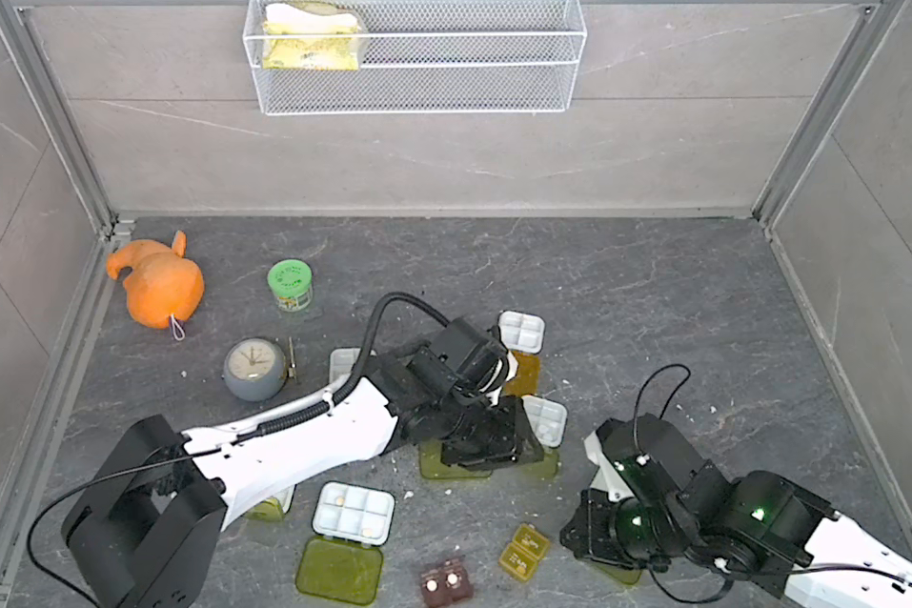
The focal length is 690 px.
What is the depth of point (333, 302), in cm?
111.2
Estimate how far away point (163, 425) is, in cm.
48.9
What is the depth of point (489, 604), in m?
0.826
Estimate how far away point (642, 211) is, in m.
1.267
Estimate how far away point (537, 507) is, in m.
0.894
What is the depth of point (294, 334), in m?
1.071
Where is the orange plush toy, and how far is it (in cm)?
(163, 285), 103.0 cm
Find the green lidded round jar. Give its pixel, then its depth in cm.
(290, 280), 107.6 cm
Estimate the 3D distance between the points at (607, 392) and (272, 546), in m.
0.510
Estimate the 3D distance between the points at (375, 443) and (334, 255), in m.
0.617
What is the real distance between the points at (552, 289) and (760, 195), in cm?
44.4
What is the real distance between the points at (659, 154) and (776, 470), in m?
0.528
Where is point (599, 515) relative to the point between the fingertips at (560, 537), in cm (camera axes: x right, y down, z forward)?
1.9, -5.5, -8.6
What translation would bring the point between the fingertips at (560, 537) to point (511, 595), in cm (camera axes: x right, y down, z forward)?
-4.5, 9.3, 6.5
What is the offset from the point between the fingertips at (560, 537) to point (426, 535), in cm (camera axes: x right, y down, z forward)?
-14.5, 3.8, 11.0
